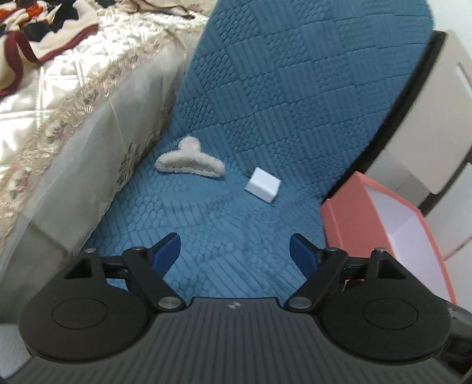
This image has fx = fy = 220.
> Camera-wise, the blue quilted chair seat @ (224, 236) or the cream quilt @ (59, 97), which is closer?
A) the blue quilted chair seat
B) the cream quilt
B
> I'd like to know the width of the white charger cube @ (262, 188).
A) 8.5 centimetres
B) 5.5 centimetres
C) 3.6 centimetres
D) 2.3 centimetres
B
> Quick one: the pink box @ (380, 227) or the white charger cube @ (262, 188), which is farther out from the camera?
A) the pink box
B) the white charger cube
B
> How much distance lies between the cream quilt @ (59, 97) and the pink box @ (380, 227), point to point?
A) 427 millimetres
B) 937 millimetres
A
